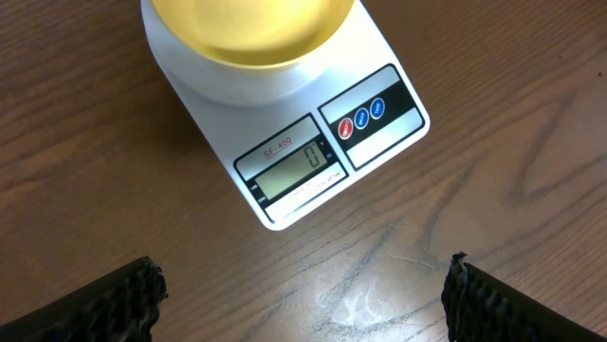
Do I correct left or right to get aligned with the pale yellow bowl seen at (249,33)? left
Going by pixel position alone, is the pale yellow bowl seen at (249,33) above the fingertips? yes
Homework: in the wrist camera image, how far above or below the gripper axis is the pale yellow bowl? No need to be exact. up 6 centimeters
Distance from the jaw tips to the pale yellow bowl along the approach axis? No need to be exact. 15 centimeters
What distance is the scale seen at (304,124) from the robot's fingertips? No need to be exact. 15 centimeters
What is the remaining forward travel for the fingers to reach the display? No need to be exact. 13 centimeters
